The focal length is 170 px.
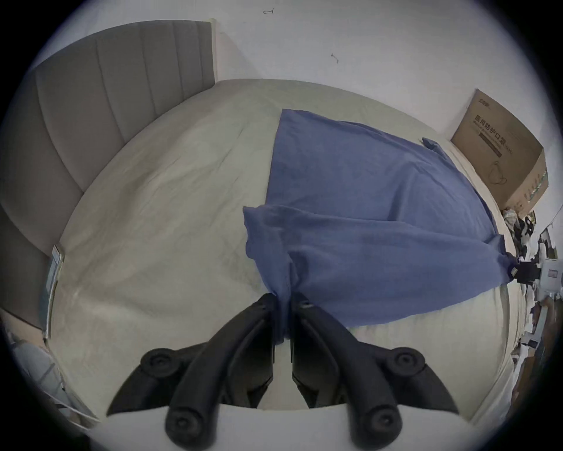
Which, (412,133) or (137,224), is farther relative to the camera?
(412,133)

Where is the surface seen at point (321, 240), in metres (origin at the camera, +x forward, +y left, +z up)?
(0.168, -0.040, -0.015)

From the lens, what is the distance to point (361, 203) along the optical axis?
7.91 inches

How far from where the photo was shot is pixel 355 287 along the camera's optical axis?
0.14 metres

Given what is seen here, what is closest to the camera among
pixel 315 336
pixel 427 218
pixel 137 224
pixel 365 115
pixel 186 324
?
pixel 315 336

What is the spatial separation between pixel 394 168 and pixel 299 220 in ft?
0.75

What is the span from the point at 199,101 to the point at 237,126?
307mm

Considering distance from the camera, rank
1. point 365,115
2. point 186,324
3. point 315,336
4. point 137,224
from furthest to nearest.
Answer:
point 365,115 > point 137,224 > point 186,324 > point 315,336

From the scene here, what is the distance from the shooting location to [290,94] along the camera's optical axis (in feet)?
1.41

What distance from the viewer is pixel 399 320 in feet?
0.43

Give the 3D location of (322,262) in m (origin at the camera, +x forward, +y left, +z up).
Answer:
(0.155, -0.038, -0.034)

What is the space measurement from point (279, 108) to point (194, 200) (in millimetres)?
314

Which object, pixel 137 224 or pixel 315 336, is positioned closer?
pixel 315 336

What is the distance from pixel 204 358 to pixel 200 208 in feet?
0.50

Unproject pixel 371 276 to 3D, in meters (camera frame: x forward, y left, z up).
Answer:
(0.151, -0.092, -0.051)

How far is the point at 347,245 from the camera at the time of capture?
167mm

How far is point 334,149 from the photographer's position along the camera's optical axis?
0.25 metres

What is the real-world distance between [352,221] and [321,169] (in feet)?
0.28

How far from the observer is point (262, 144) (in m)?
0.24

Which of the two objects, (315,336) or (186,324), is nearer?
(315,336)

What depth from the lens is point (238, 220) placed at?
0.16m

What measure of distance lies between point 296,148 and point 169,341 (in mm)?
282

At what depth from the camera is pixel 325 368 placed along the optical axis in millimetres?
54
